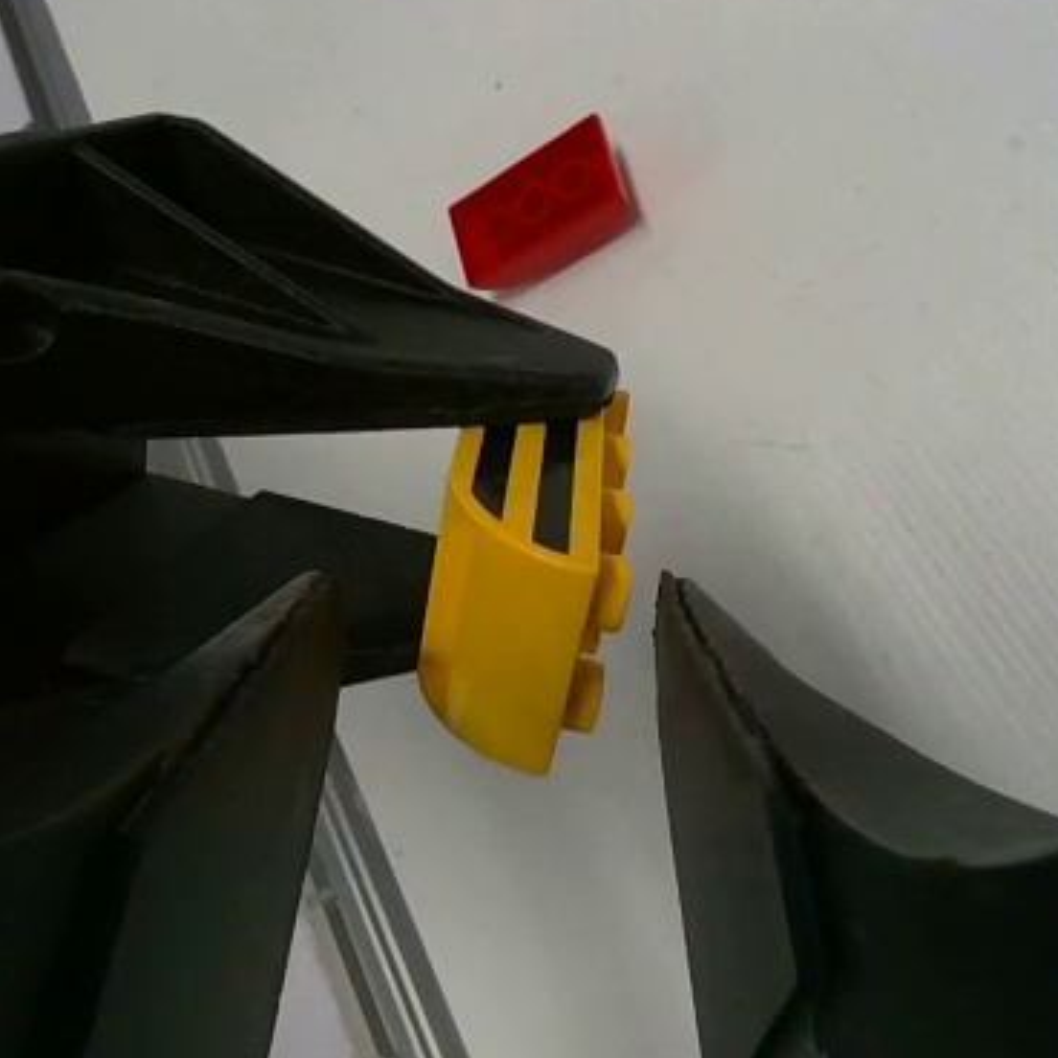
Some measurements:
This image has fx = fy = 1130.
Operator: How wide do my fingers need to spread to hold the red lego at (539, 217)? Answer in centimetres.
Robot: It's about 3.6 centimetres across.
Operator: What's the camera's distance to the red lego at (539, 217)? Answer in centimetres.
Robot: Roughly 36.8 centimetres from the viewpoint.
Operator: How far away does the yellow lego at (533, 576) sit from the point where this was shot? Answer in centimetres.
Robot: Roughly 12.7 centimetres from the viewpoint.
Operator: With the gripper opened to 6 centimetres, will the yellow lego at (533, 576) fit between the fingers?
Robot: Yes.
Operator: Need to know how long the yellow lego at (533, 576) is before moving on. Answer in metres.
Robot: 0.044 metres, roughly.
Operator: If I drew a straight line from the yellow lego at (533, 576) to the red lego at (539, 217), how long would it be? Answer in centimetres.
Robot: Just about 25.9 centimetres.
